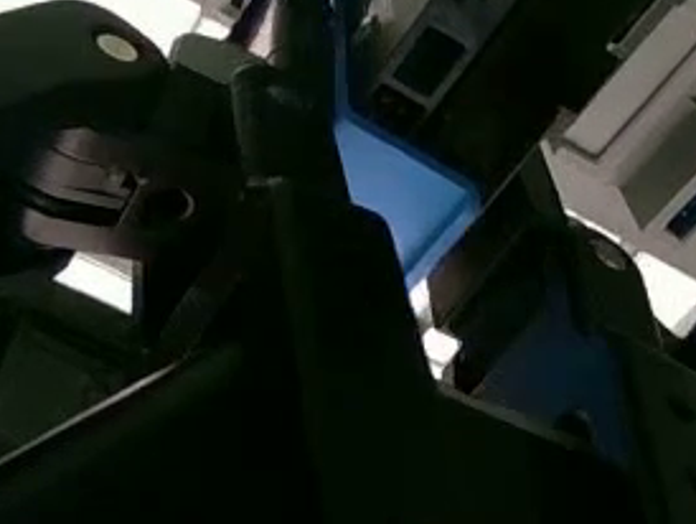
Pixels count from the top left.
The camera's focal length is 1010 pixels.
quick q: the spot at pixel 64,474 under 1.8 in from the cam? (Y/N)
=> N
which is deeper the spot at pixel 552,189 or the spot at pixel 92,49
=> spot at pixel 552,189
checking depth order, the spot at pixel 118,186 or the spot at pixel 646,115 nearer the camera?
=> spot at pixel 118,186
